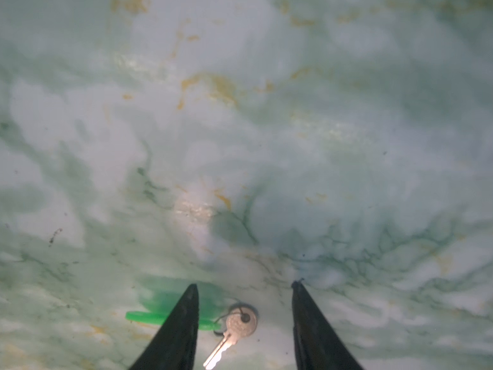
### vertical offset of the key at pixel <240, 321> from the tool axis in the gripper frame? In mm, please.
down: 32 millimeters

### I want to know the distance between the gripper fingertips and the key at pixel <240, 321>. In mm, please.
33 millimeters

